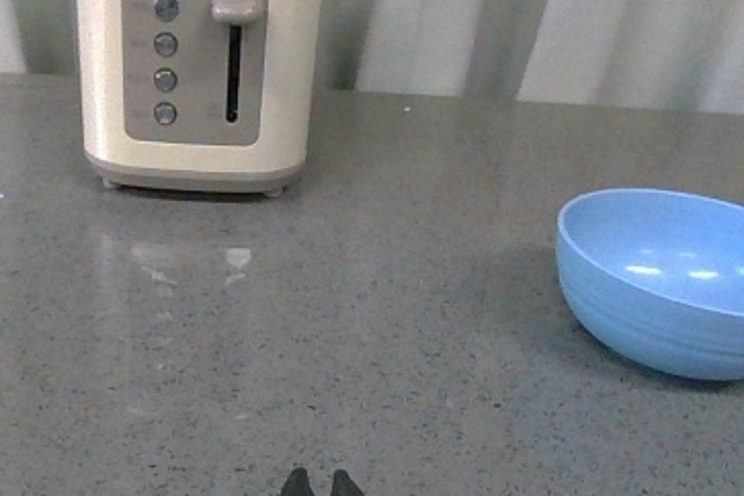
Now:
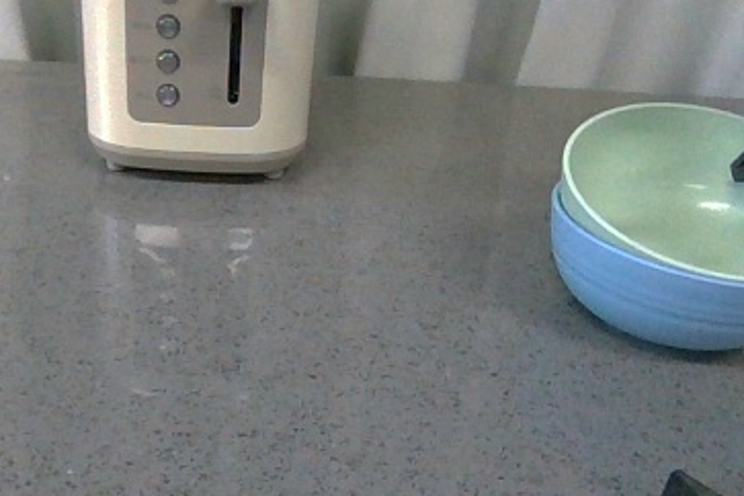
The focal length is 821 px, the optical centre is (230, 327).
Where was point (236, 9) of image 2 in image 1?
[235, 27]
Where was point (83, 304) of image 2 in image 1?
[77, 329]
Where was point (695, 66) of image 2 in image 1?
[699, 81]
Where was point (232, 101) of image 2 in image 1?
[231, 120]
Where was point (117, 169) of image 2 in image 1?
[114, 187]
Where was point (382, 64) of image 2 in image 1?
[382, 79]
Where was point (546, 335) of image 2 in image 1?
[550, 363]
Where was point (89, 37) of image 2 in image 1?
[85, 55]
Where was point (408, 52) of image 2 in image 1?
[409, 66]
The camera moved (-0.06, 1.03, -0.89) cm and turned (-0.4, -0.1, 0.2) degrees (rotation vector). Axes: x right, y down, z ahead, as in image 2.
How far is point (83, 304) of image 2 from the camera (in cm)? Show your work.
In image 1: (77, 329)
Lens distortion: small
Without the rotation = (77, 329) rotated by (0.4, 0.1, -0.2) degrees = (78, 324)
Parallax in y = 324 - 304 = 20 px
Pixels from centre = 324 - 327 = -3 px
Depth = (focal length * move down - pixels from centre * move ahead) / parallax = (821 * 1.03 - (-3) * (-0.89)) / 20 = (845.63 - 2.67) / 20 = 842.96 / 20 = 42.1 cm
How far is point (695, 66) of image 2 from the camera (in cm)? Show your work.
In image 1: (699, 81)
Lens distortion: small
Without the rotation = (699, 81) rotated by (0.4, 0.1, -0.2) degrees = (701, 73)
Parallax in y = 73 - 66 = 7 px, too small to triangulate
Depth ≈ 78.2 cm
